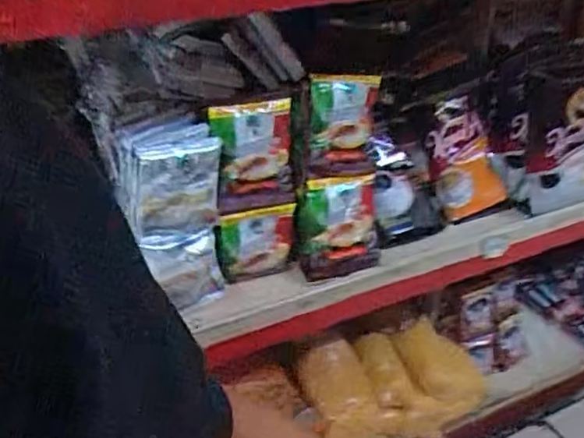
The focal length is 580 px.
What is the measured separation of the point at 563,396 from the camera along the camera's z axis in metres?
1.15

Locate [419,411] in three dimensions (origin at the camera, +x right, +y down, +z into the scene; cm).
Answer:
(21.7, 32.7, 99.3)

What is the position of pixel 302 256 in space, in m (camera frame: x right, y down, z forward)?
(0.012, 0.045, 0.695)

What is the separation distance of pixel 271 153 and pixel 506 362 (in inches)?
29.43

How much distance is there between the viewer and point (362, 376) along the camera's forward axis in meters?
0.95

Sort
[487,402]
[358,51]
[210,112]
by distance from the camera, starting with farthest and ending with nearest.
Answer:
[487,402] → [358,51] → [210,112]

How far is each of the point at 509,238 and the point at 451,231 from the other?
80mm

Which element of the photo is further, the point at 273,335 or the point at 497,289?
the point at 497,289

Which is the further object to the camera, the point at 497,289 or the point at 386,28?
the point at 497,289

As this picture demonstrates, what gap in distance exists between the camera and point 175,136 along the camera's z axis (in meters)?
0.58

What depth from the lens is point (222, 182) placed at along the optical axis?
632 millimetres

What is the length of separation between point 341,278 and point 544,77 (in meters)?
0.40

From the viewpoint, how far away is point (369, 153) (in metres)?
0.68

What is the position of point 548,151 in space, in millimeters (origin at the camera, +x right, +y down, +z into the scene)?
(345, -91, 786)

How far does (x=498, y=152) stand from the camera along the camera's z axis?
0.83 meters

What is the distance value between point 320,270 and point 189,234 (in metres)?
0.17

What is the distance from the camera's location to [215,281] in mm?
665

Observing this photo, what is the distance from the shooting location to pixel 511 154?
83.4 centimetres

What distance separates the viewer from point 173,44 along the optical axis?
605 mm

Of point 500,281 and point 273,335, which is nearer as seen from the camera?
point 273,335

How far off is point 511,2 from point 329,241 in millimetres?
352

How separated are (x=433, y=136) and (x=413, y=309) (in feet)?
1.54

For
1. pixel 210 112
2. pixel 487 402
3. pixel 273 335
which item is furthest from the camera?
pixel 487 402
